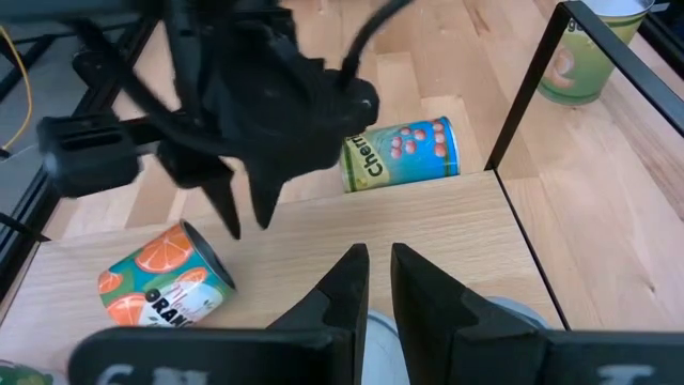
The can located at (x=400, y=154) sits 18.9 centimetres from the gripper's fingertips.
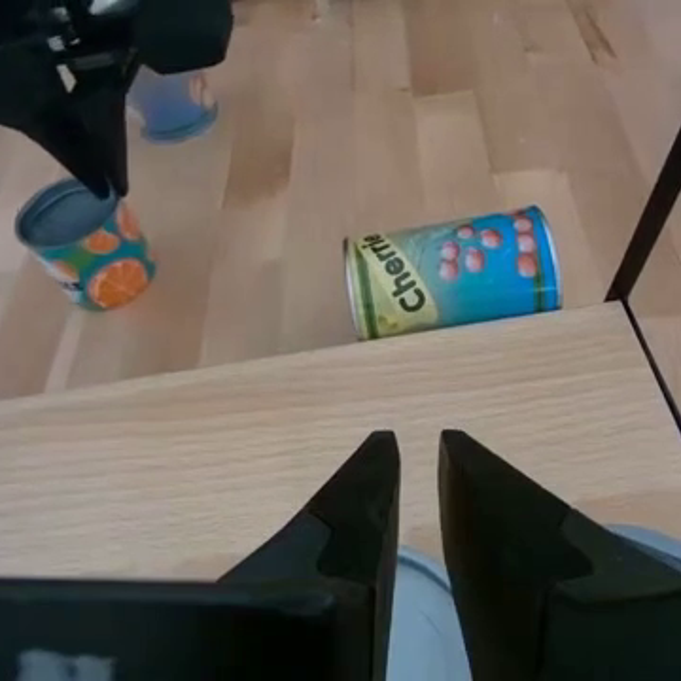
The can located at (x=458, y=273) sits 18.9 centimetres from the gripper's fingertips.
